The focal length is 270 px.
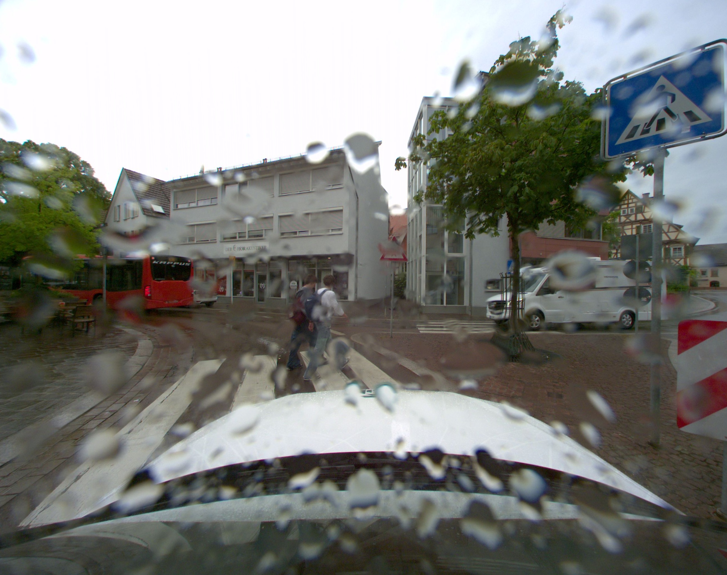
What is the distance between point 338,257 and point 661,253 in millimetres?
38674

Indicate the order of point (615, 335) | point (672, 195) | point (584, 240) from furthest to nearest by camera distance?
point (584, 240), point (672, 195), point (615, 335)

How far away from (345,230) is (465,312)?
8.57m

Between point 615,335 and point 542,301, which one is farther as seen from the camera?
point 542,301

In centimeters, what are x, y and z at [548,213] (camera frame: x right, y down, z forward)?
(392, -156, 593)

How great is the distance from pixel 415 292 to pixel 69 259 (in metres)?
16.3

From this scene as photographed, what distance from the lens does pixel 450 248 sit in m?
19.2

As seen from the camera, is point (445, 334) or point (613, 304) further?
point (613, 304)

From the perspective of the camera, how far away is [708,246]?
76.4 meters

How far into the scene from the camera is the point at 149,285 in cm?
1289

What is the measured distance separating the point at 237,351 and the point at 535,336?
16072 mm

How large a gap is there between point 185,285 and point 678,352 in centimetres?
1881

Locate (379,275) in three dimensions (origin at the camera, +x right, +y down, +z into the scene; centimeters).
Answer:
(90, -85, 2171)

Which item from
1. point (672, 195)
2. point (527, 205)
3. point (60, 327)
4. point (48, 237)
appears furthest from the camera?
point (48, 237)

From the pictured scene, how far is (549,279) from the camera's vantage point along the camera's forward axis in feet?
41.2

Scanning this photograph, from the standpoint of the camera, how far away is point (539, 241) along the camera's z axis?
16.0 metres

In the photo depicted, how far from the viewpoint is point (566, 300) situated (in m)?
10.2

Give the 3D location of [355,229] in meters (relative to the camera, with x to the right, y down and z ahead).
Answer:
(-0.80, -3.46, 16.91)

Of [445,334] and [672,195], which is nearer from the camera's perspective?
[672,195]

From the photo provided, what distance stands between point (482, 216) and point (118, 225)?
32608mm

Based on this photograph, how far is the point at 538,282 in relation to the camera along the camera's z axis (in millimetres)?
12076

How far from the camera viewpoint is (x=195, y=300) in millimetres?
15075

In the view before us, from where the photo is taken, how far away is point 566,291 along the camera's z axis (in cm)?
1024
